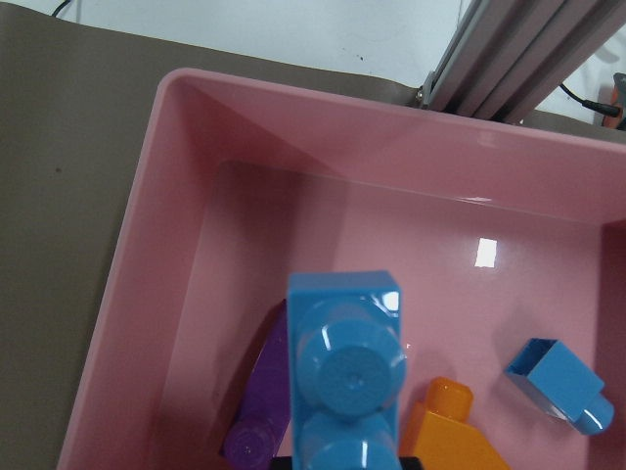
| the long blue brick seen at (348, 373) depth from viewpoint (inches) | 5 |
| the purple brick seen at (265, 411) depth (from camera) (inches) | 10 |
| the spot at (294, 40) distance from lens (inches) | 18 |
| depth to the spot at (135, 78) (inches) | 13 |
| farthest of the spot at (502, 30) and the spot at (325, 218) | spot at (325, 218) |
